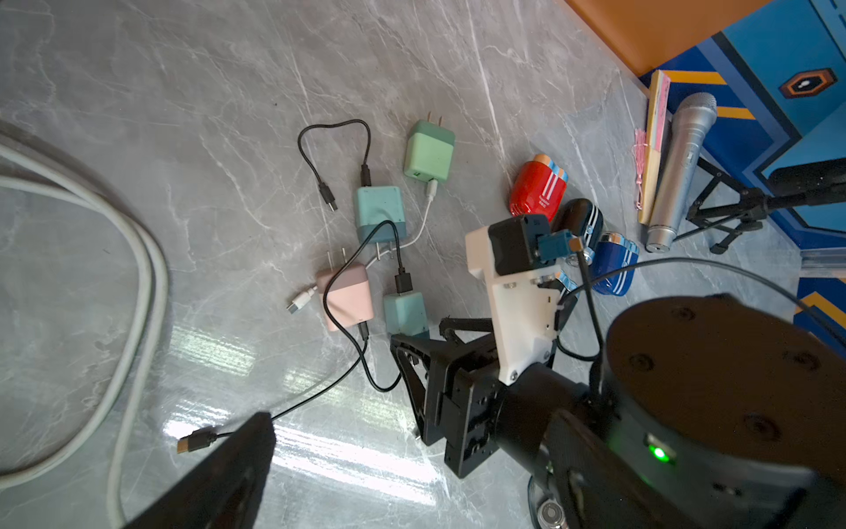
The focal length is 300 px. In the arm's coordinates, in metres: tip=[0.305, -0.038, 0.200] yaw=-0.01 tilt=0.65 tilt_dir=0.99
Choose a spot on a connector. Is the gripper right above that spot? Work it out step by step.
Connector: at (201, 437)
Spot straight below the gripper: (336, 333)
Offset right in the image ≈ -0.099 m
Offset up in the image ≈ -0.066 m
Image right, in the arm's axes = (cos(yaw), sin(yaw)) = (cos(-0.01), sin(-0.01)) = (1.000, -0.010)
Image up, in the arm's axes = (-sin(yaw), cos(yaw)) = (0.010, 1.000)
Move = offset right * image right + offset up * image up = -0.099 * (1.000, -0.010) + (-0.066) * (0.010, 1.000) = (-0.100, -0.065) m
New position = tip + move = (0.305, -0.038) + (-0.100, -0.065) = (0.205, -0.103) m
Distance to move = sqrt((-0.100)^2 + (-0.065)^2) = 0.119 m
Lined up (within 0.02 m)? 0.119 >= 0.02, so no
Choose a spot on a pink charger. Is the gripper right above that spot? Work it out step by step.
Pink charger: at (348, 300)
Spot straight below the gripper: (336, 333)
Offset right in the image ≈ 0.006 m
Offset up in the image ≈ 0.029 m
Image right, in the arm's axes = (cos(yaw), sin(yaw)) = (cos(-0.01), sin(-0.01)) = (1.000, -0.010)
Image up, in the arm's axes = (-sin(yaw), cos(yaw)) = (0.010, 1.000)
Move = offset right * image right + offset up * image up = 0.006 * (1.000, -0.010) + 0.029 * (0.010, 1.000) = (0.006, 0.029) m
New position = tip + move = (0.305, -0.038) + (0.006, 0.029) = (0.311, -0.009) m
Distance to move = sqrt(0.006^2 + 0.029^2) = 0.030 m
Lined up (within 0.02 m)? 0.030 >= 0.02, so no
